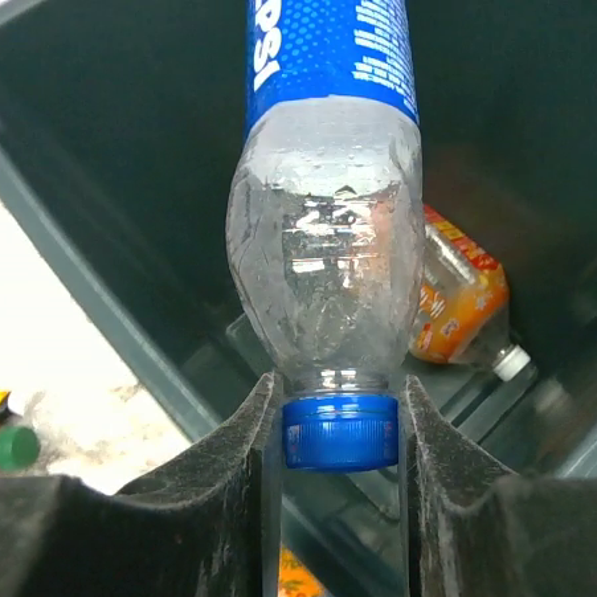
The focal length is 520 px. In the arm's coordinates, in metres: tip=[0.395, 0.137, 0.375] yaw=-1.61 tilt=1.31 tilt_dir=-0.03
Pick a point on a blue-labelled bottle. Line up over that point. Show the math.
Blue-labelled bottle: at (323, 225)
Spot straight below the gripper: (350, 389)
Error right in the picture ≈ -0.004 m
Error up in the picture ≈ 0.032 m
Picture right, in the arm's axes = (cos(yaw), sin(yaw)) = (cos(-1.61), sin(-1.61)) = (-0.039, -0.999)
Picture up, in the arm's axes = (-sin(yaw), cos(yaw)) = (0.999, -0.039)
Move = error right × picture right + error up × picture up = -0.004 × (-0.039, -0.999) + 0.032 × (0.999, -0.039) = (0.032, 0.003) m
Target = tip + move = (0.395, 0.137) + (0.032, 0.003) = (0.427, 0.140) m
Distance to move = √(0.032² + 0.003²) = 0.032 m
Lined up before the move (within 0.02 m)? 0.032 ≥ 0.02, so no
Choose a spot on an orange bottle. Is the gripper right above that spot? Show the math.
Orange bottle: at (462, 318)
Spot straight below the gripper: (350, 389)
Error right in the picture ≈ 0.075 m
Error up in the picture ≈ 0.140 m
Picture right, in the arm's axes = (cos(yaw), sin(yaw)) = (cos(-1.61), sin(-1.61)) = (-0.039, -0.999)
Picture up, in the arm's axes = (-sin(yaw), cos(yaw)) = (0.999, -0.039)
Move = error right × picture right + error up × picture up = 0.075 × (-0.039, -0.999) + 0.140 × (0.999, -0.039) = (0.137, -0.080) m
Target = tip + move = (0.395, 0.137) + (0.137, -0.080) = (0.532, 0.057) m
Distance to move = √(0.137² + (-0.080)²) = 0.159 m
Lined up (within 0.02 m)? 0.159 ≥ 0.02, so no
